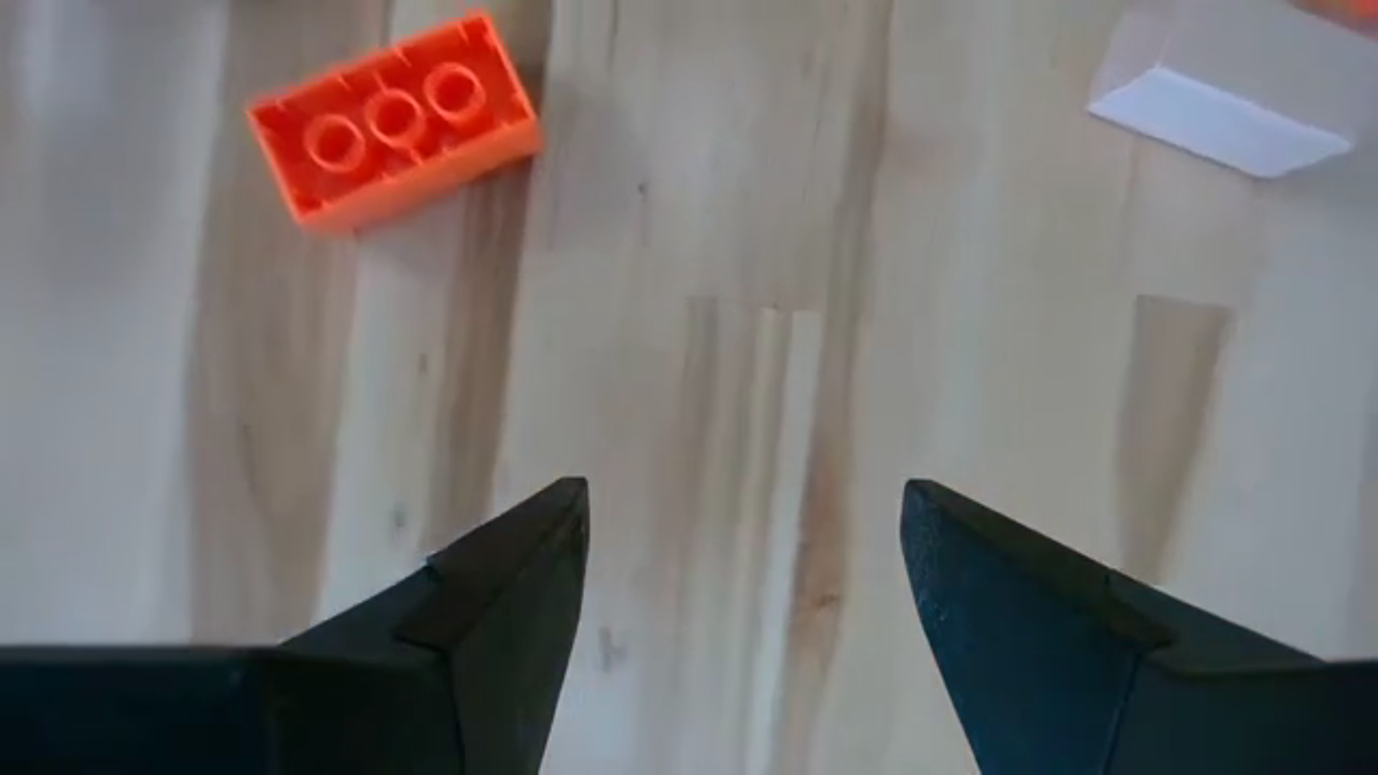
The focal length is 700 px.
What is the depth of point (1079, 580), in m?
0.07
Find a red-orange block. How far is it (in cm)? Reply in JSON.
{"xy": [395, 128], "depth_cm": 17.5}
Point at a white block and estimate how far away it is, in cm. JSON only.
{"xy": [1241, 78], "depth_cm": 17.9}
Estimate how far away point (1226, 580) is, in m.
0.21
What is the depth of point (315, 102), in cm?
17.1
